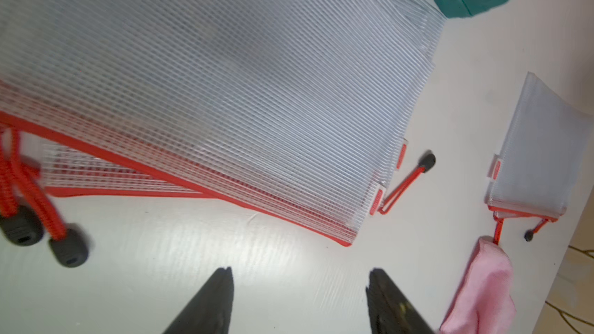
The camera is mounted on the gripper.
Is the zip pulls left or right of the robot hand?
(a) right
(b) left
Answer:
(b)
Alignment to the crumpled pink cloth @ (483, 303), two components please: lateral and vertical.
(a) 282 millimeters to the right, 277 millimeters up
(b) 282 millimeters to the left, 277 millimeters up
(c) 282 millimeters to the right, 277 millimeters down
(d) 282 millimeters to the left, 277 millimeters down
Answer:
(c)
Along the tool's pointing axis, how far past the tip is the zip pulls?
(a) 52 millimeters
(b) 33 millimeters
(c) 83 millimeters
Answer:
(b)
What forward distance along the tool axis separates the fingertips from the crumpled pink cloth?
(a) 345 millimeters
(b) 159 millimeters
Answer:
(b)
